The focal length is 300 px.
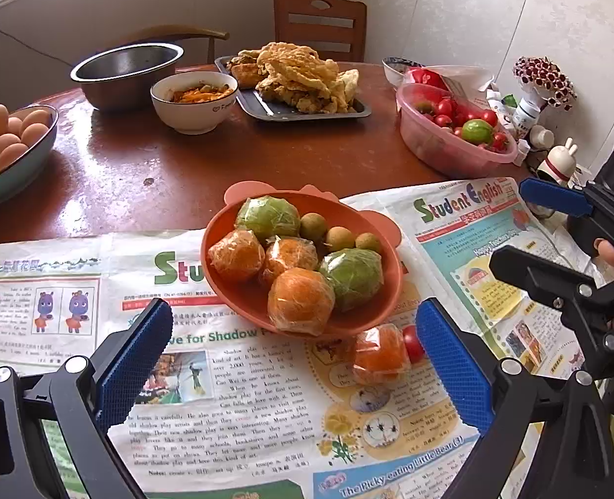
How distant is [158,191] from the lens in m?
0.28

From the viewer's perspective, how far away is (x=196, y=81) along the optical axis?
362 mm

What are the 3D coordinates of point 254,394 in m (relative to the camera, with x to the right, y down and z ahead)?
(-0.033, 0.097, 0.184)

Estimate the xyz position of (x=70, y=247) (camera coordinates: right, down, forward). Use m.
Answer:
(-0.210, 0.004, 0.210)

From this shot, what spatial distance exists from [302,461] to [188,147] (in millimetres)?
342

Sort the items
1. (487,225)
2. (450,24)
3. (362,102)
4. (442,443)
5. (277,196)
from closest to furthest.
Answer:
(442,443) < (277,196) < (487,225) < (362,102) < (450,24)

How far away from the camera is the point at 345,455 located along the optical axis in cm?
16.7

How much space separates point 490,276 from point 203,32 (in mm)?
1135

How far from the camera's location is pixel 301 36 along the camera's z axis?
0.92 metres

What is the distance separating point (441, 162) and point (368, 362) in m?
0.31

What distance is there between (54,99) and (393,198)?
2.034ft

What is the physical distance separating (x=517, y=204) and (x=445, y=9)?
809 millimetres

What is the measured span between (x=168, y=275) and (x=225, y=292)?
0.186ft

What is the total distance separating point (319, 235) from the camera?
255 mm

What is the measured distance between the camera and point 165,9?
0.75 m

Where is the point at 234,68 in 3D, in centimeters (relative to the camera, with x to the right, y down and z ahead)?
(-12.4, -31.1, 44.7)

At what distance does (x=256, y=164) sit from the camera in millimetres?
333

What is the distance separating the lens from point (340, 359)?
0.21 metres

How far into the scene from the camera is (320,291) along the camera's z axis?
178 mm

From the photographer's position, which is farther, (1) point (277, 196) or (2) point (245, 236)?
(1) point (277, 196)

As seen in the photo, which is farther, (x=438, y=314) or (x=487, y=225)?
(x=487, y=225)

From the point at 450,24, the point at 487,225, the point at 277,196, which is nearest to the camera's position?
the point at 277,196

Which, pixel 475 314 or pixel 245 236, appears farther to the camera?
pixel 475 314
